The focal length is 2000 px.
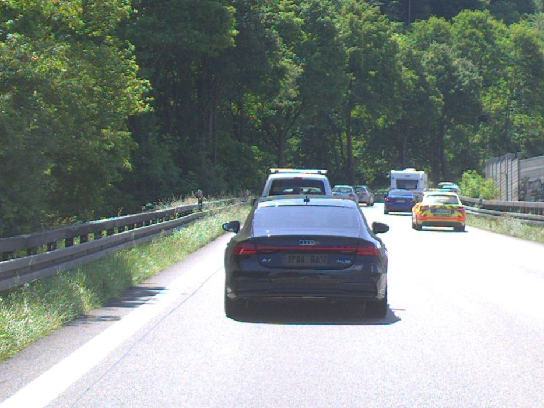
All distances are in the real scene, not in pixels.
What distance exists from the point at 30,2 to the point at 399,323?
6614 mm

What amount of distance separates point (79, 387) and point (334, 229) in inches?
284

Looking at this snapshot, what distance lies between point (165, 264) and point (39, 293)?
1075 centimetres

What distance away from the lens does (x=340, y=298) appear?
21.6m

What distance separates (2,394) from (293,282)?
759 cm

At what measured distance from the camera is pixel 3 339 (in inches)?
664

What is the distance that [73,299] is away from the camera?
2181 centimetres

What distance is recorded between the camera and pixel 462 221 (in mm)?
72210

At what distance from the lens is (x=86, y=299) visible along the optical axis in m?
22.5

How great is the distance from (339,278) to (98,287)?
12.0 ft

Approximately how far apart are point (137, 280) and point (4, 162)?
9.29 feet

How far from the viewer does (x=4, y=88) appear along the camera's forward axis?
24591 mm

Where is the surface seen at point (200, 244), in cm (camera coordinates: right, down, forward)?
(-148, 84, 4154)

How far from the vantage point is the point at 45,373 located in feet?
52.1

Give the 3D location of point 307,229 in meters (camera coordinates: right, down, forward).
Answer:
(0.39, 0.27, 21.70)

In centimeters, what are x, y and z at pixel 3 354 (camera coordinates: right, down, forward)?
(-222, 123, 1661)

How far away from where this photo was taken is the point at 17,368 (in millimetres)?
16471

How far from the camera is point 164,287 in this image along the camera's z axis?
28.9m
